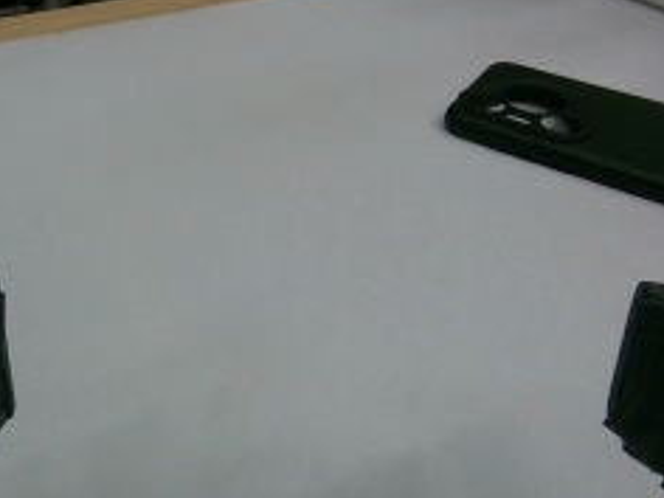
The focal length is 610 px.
> In terms of depth, which comes first from the camera: the surface at (x=654, y=94) or the surface at (x=63, y=18)?
the surface at (x=654, y=94)
> Tell me whether the surface at (x=609, y=310) is closer to the camera than the surface at (x=220, y=437).
no
> Is the distance from the camera to the surface at (x=271, y=189) smaller than the distance from the camera to the surface at (x=170, y=296)?
no
> Let me know whether the surface at (x=46, y=355) is farther from the camera than 10 inches.
no
